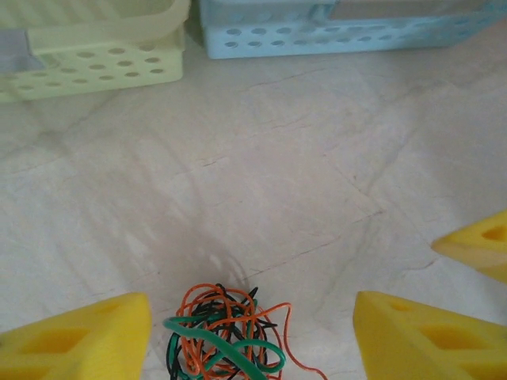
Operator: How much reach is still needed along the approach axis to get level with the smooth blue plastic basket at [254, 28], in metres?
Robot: 0.123 m.
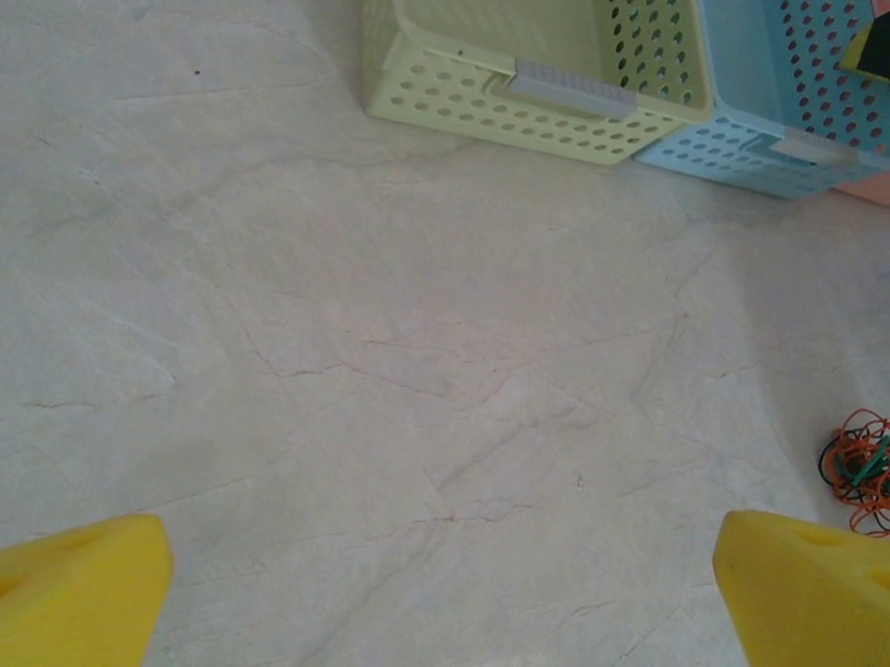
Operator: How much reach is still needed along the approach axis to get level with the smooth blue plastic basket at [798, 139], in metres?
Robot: 0.314 m.
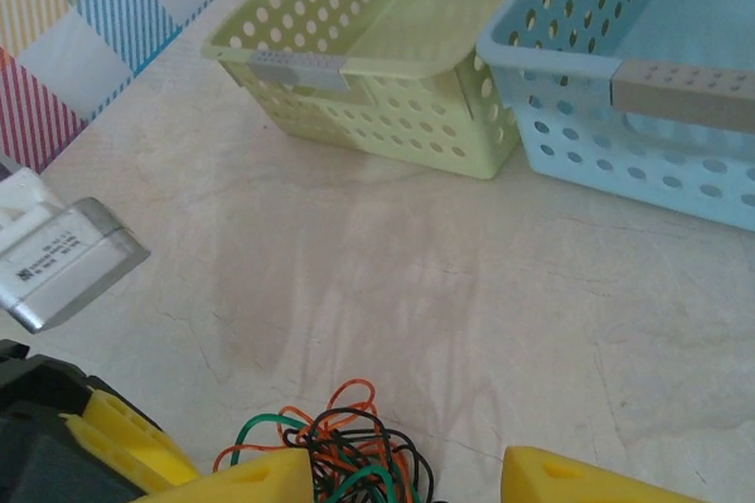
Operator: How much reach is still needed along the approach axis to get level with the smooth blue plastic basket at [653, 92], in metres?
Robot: 0.102 m.
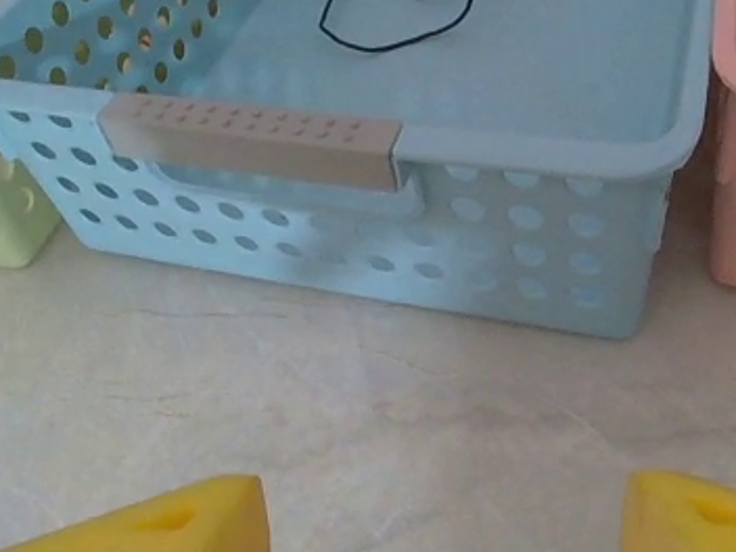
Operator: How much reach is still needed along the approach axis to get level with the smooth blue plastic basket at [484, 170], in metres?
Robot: 0.101 m.
